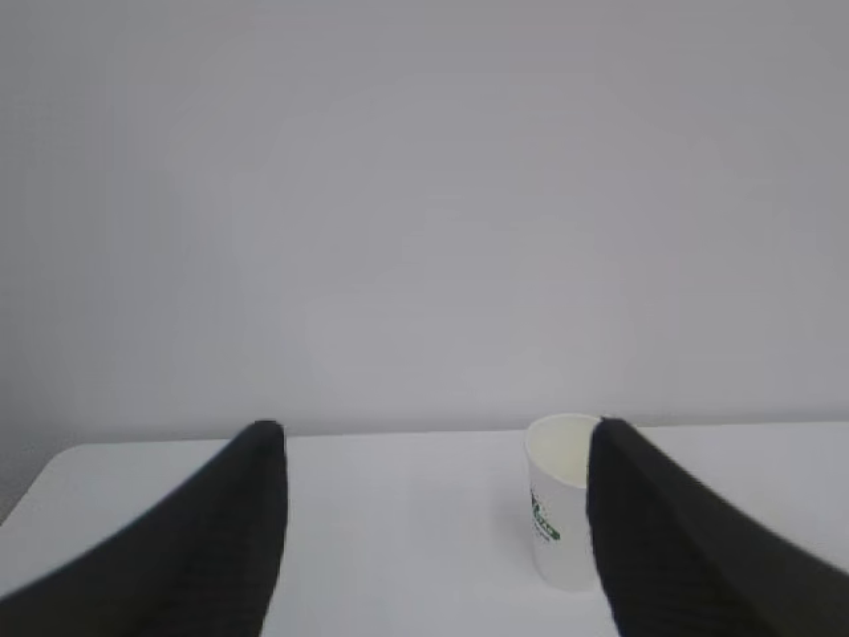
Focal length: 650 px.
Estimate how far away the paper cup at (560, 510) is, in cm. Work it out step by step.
Actual size ~ 13.4 cm
Edge pixels: (559, 588), (562, 414)
Size in pixels = sqrt((562 - 559)**2 + (588 - 414)**2) = 174 px
Depth = focal length * actual size / size in pixels = 650 * 13.4 / 174 = 50.1 cm
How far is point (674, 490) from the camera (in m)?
0.09
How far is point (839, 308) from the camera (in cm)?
66.4
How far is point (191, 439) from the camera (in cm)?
72.5
